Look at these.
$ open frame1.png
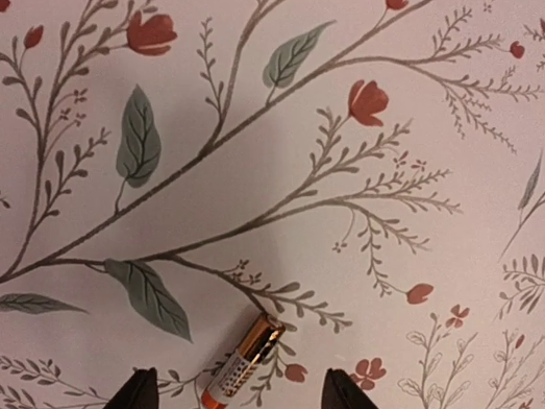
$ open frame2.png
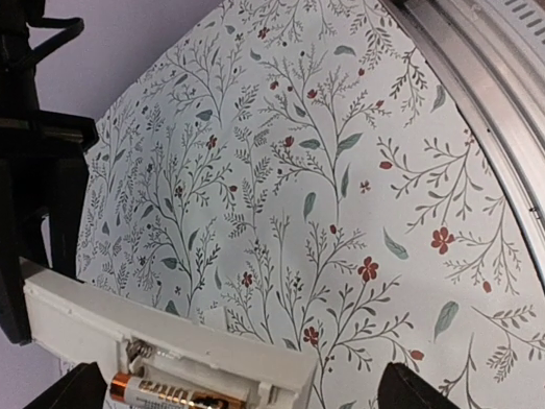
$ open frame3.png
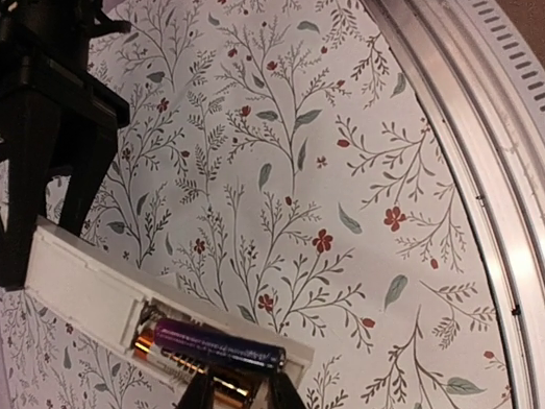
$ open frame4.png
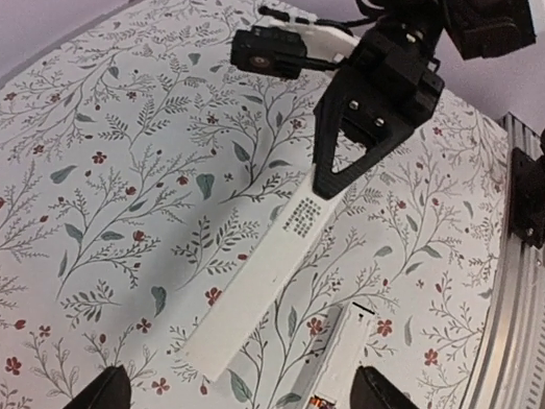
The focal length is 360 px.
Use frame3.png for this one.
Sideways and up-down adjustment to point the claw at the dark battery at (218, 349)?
7 mm to the left, 2 mm up
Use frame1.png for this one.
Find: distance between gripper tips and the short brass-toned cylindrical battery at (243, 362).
20 mm
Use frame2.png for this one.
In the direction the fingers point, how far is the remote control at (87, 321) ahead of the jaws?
24 mm
